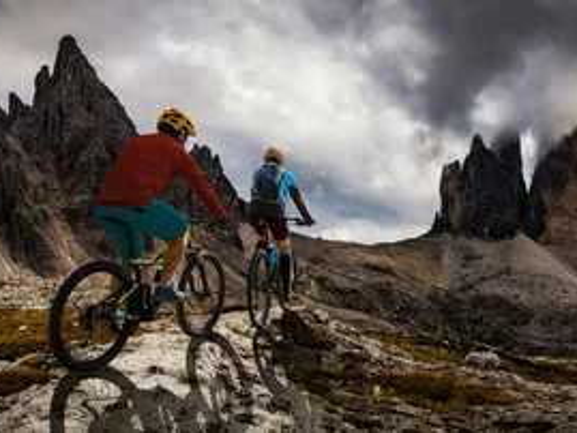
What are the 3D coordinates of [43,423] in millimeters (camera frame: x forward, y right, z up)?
(8749, -3208, -2719)

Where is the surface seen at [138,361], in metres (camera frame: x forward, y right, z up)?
(11.97, -2.70, -2.61)

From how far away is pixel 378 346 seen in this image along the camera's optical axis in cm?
2213

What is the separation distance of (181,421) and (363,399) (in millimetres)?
5057

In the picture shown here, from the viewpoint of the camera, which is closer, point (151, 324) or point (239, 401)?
point (239, 401)

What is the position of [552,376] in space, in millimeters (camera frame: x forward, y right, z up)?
(23352, 9397, -5696)

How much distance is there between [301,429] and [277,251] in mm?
7439

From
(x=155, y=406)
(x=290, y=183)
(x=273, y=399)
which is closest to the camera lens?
(x=155, y=406)

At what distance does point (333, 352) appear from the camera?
712 inches

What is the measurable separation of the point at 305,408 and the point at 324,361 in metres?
4.97

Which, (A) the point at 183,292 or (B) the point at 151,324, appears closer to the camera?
(A) the point at 183,292

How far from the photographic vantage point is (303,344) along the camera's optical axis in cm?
1774

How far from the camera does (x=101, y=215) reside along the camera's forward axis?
1144cm

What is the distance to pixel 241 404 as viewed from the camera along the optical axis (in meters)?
11.4

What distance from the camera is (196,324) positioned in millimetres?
15220

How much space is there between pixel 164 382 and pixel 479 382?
10697 millimetres

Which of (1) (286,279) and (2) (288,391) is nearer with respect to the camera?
(2) (288,391)

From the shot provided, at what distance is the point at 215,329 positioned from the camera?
53.2 feet

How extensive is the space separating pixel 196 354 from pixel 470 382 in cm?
883

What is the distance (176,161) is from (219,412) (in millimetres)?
4249

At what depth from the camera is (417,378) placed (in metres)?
16.7

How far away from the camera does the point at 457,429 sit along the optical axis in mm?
12419

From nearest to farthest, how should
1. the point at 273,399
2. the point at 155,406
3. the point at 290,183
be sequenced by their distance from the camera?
1. the point at 155,406
2. the point at 273,399
3. the point at 290,183
